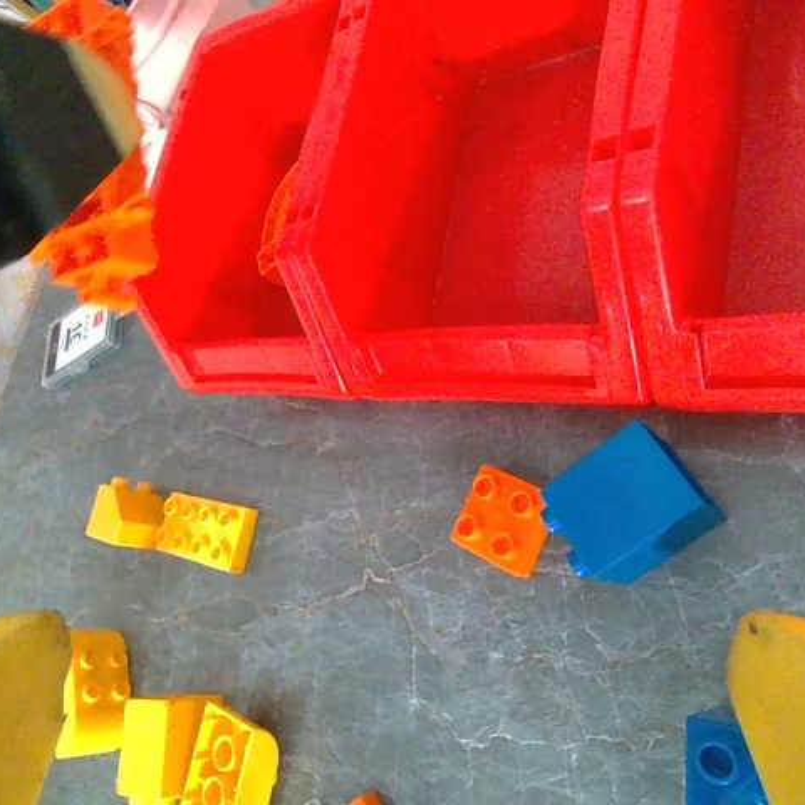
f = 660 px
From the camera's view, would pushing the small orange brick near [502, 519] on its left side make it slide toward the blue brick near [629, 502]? yes
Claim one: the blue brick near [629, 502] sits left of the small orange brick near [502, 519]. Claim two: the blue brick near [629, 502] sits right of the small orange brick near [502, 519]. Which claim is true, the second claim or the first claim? the second claim
